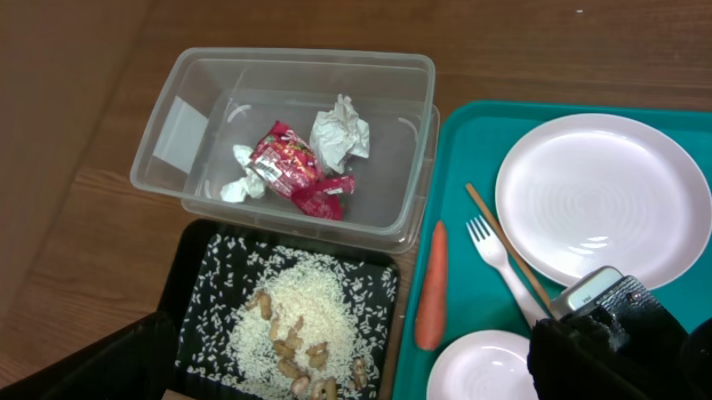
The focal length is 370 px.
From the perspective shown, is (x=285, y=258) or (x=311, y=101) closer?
(x=285, y=258)

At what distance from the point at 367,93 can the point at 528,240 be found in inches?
9.59

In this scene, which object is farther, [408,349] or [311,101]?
[311,101]

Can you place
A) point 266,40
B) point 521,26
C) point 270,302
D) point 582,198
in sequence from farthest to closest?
point 266,40
point 521,26
point 270,302
point 582,198

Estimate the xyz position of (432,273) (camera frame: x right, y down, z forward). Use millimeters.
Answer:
(78, 75, 379)

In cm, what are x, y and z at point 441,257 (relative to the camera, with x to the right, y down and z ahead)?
(8.9, 6.0, 38.5)

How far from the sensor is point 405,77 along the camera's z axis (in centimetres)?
39.2

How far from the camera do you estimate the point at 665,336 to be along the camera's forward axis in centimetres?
20.2

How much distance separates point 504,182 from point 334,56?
22.4 centimetres

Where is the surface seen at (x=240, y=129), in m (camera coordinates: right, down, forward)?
(-0.159, -0.096, 0.509)

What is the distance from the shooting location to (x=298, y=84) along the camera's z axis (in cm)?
45.8

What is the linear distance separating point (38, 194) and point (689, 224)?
807 millimetres

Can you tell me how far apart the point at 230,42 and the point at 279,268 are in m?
0.371

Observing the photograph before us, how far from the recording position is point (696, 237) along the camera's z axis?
33.3 centimetres

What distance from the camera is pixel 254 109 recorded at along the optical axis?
0.512 meters

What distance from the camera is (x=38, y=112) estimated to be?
1.737ft

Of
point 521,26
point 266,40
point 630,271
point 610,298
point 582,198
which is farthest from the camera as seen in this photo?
point 266,40

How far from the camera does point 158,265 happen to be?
0.484 metres

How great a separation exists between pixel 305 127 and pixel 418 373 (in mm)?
317

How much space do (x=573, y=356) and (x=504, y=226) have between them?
31.7cm

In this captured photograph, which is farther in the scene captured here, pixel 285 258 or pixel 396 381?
pixel 285 258

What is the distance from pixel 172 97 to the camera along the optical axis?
436mm

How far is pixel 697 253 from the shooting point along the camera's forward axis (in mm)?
325
